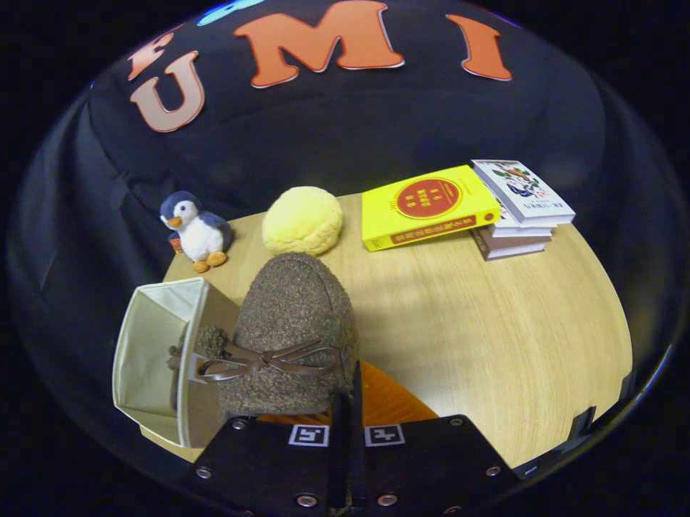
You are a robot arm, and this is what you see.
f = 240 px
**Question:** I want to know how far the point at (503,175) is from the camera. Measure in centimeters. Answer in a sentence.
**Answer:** The point at (503,175) is at a depth of 41.5 cm.

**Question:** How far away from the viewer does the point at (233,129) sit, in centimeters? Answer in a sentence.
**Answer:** The distance from the camera to the point at (233,129) is 49.1 cm.

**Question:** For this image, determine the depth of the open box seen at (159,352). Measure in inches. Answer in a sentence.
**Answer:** Along the camera's viewing axis, the open box seen at (159,352) is 11.5 in out.

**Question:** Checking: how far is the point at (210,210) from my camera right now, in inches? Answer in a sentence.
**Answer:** Relative to the camera, the point at (210,210) sits at a depth of 29.6 in.

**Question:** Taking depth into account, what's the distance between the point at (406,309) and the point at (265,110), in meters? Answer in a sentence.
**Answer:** The actual distance between the point at (406,309) and the point at (265,110) is close to 0.602 m.

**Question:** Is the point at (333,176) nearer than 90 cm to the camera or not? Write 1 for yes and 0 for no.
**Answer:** 1

